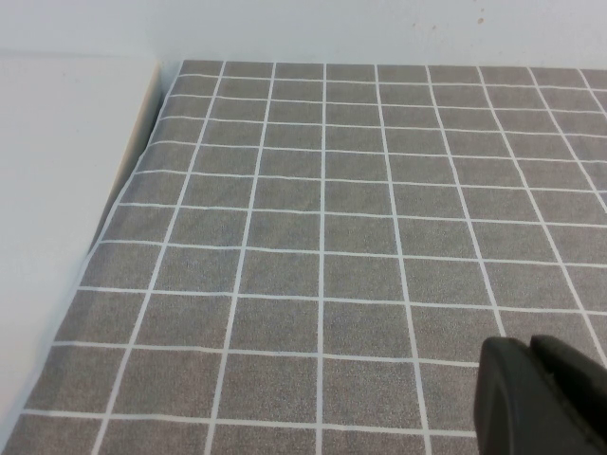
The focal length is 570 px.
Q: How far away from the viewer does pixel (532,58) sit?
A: Approx. 57.2 cm.
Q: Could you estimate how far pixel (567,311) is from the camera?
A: Approx. 33.9 cm.
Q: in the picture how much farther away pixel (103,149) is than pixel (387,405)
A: Approx. 18.4 cm.
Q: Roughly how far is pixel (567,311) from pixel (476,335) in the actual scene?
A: Approx. 6.1 cm.
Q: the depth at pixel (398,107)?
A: Approx. 52.8 cm.
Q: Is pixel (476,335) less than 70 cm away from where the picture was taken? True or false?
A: True.
